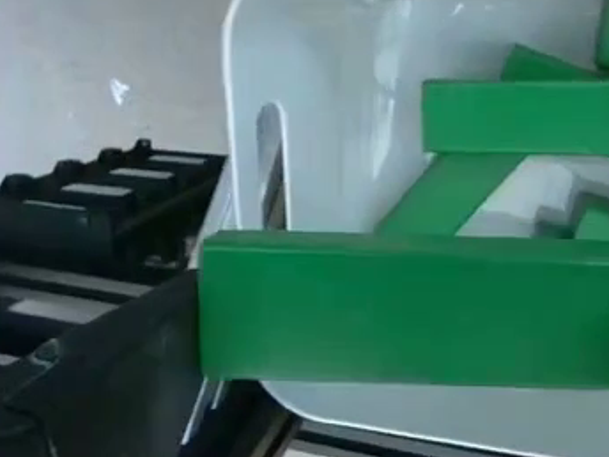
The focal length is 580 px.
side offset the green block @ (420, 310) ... left 2 millimetres
